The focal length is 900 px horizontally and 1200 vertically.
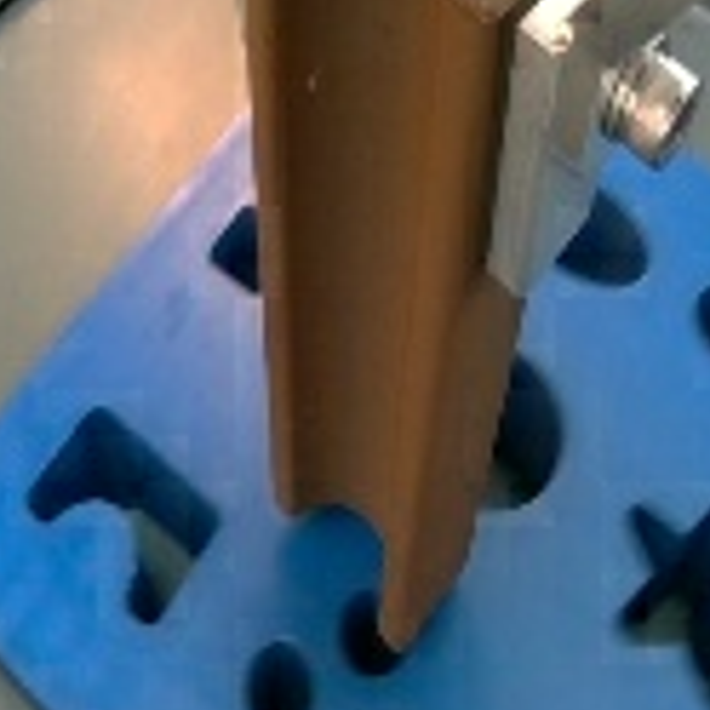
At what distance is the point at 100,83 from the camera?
1.299 feet

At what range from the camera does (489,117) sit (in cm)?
11.1

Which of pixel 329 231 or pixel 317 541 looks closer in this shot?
pixel 329 231

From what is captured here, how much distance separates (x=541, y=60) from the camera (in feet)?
0.334

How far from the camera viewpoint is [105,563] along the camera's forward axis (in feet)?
0.807

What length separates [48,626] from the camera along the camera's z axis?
0.783 ft

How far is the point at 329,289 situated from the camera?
17.5cm

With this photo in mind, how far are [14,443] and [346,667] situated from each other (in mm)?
109

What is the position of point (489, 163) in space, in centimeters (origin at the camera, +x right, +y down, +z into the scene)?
(1.8, -1.9, 11.6)

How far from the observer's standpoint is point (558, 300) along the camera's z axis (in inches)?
11.13

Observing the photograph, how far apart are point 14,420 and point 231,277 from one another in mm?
81

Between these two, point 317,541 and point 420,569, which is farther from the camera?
point 317,541

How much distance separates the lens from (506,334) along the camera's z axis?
6.16 inches

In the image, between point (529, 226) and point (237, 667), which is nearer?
point (529, 226)

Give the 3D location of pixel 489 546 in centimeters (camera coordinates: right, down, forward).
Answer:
(3.7, 3.9, 24.7)

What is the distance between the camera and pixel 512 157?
0.114 meters

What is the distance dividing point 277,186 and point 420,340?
1.37 inches

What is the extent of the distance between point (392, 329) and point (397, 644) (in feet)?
0.241

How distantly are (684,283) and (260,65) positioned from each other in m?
0.188

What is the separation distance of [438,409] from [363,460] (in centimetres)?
6.4

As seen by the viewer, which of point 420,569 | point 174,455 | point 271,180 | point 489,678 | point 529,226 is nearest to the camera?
point 529,226

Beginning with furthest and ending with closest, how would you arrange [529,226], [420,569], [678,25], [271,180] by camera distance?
[678,25] > [420,569] > [271,180] > [529,226]

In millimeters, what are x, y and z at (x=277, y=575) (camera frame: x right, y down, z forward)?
(-21, 45, 244)
